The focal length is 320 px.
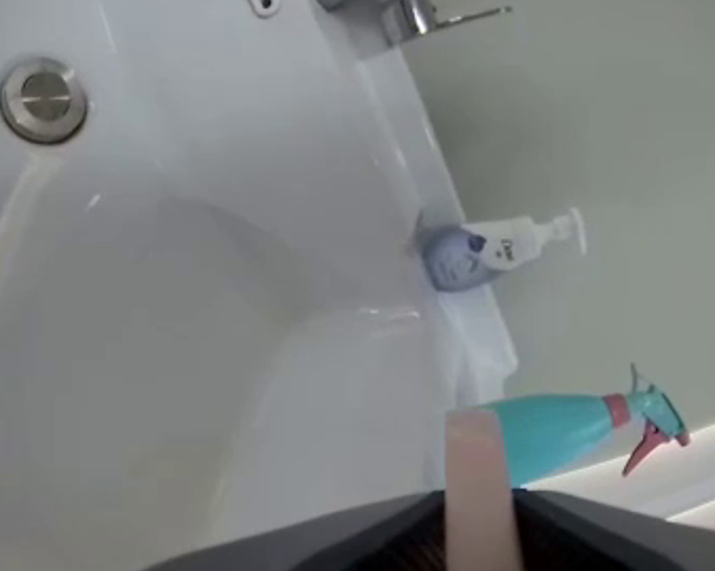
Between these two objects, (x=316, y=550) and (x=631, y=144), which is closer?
(x=316, y=550)

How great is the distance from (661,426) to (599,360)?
1.543ft

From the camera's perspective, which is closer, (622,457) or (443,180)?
(443,180)

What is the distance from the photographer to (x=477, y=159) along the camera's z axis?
44.6 centimetres

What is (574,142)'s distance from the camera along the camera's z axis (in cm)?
39.3

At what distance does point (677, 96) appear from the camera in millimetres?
303

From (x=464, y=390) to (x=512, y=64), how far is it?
442 millimetres

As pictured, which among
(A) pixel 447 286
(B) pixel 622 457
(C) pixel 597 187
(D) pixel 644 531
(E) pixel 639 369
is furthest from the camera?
(B) pixel 622 457

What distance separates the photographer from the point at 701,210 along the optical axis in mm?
357

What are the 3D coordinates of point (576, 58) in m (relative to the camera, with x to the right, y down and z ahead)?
(0.274, -0.342, 0.340)

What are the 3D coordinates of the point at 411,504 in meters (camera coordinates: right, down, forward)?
(0.013, 0.066, 0.082)

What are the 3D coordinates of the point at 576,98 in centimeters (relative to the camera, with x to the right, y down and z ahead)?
(29.0, -29.1, 36.5)

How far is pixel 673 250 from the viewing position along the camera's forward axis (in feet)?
1.330

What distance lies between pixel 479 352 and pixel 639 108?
1.500 feet

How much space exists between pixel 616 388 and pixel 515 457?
24.41 inches

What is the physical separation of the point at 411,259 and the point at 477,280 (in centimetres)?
8.3

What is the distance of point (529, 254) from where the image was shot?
0.958 ft

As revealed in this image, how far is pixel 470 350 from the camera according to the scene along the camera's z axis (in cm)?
40.5

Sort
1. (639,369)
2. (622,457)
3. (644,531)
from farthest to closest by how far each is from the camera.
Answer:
(622,457) > (639,369) > (644,531)

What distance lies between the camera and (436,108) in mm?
429

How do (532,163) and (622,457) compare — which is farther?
(622,457)

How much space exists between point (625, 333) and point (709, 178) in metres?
0.358

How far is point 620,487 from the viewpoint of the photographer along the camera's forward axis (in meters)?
0.686
